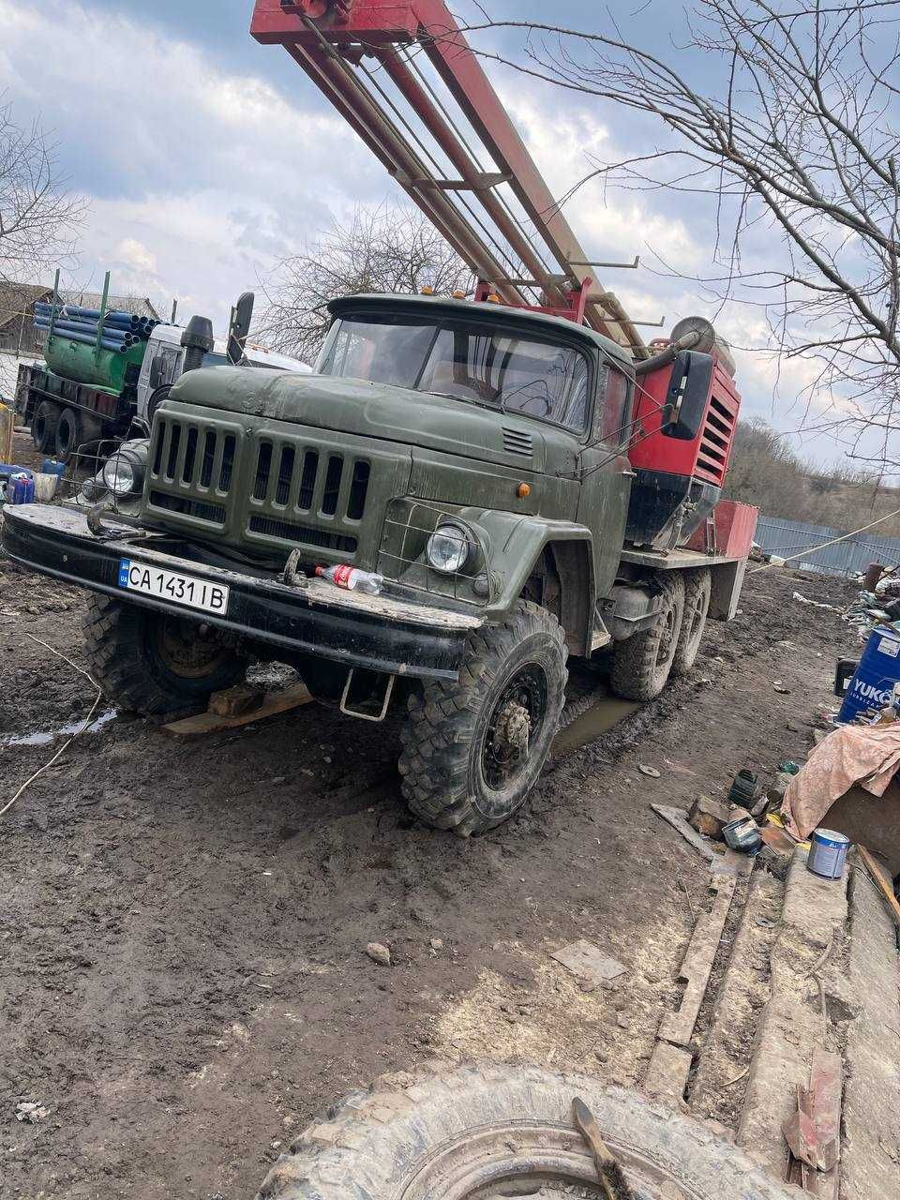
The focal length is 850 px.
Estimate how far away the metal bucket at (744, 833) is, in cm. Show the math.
Edge pixels: (722, 835), (761, 835)
True span ≈ 20.9 cm
Span in pixels = 761 - 722 = 39 px
Depth = focal length × true span / span in pixels = 850 × 20.9 / 39 = 455.5 cm
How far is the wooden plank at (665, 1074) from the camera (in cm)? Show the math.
Edge pixels: (681, 1047), (665, 1099)
True span ≈ 17.7 cm
Span in pixels = √((681 - 665)² + (1099 - 1047)²) = 54 px
Depth = focal length × true span / span in pixels = 850 × 17.7 / 54 = 278.6 cm
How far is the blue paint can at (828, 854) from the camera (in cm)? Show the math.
Edge pixels: (832, 831), (822, 878)
True span ≈ 23.7 cm
Span in pixels = √((832 - 822)² + (878 - 831)²) = 48 px
Depth = focal length × true span / span in pixels = 850 × 23.7 / 48 = 419.7 cm
